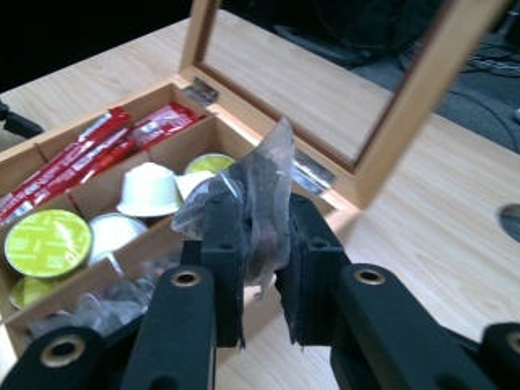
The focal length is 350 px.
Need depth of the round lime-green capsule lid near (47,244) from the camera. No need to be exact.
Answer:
9 in
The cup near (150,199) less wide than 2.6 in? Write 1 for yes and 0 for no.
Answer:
1
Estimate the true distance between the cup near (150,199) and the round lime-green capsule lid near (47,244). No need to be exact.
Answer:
3 in
